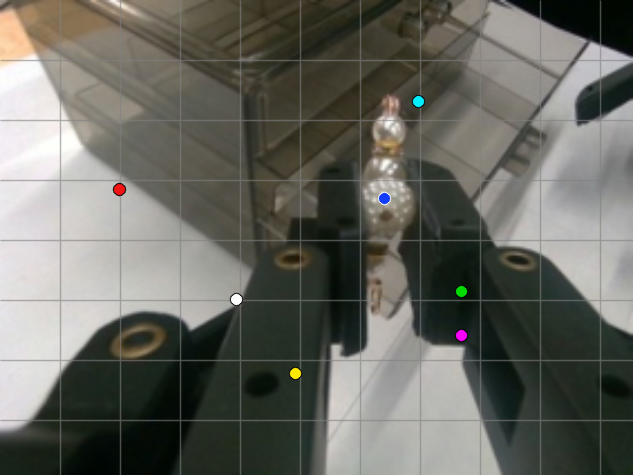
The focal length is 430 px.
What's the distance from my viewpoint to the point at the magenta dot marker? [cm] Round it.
9 cm
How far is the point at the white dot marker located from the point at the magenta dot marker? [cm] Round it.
13 cm
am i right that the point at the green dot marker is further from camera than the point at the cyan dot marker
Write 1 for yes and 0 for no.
0
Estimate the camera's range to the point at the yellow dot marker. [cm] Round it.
6 cm
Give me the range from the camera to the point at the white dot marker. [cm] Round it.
20 cm
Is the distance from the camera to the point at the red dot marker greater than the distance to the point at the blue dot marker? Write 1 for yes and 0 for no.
1
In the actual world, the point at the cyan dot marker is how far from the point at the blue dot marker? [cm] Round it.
19 cm
